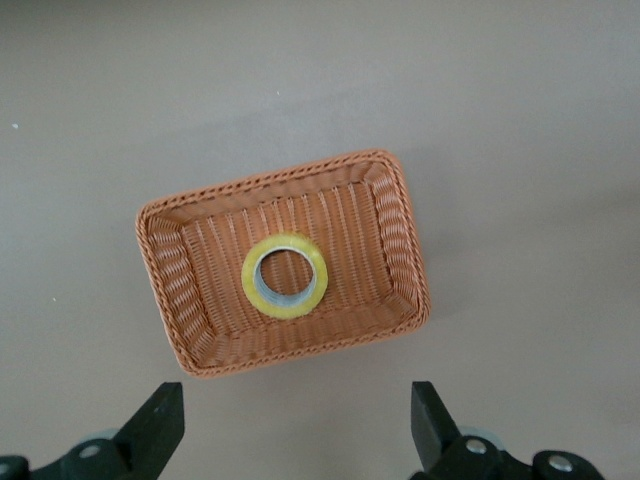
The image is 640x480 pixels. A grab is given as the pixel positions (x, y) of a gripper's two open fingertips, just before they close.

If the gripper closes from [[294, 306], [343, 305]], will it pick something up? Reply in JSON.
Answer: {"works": false, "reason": "finger_hits_object"}

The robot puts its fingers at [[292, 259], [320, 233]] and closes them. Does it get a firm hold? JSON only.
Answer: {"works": true}

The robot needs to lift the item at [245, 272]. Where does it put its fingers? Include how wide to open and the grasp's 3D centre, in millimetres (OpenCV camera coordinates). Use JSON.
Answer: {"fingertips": [[239, 257], [269, 267]], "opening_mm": 41, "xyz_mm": [-92, 24, 524]}

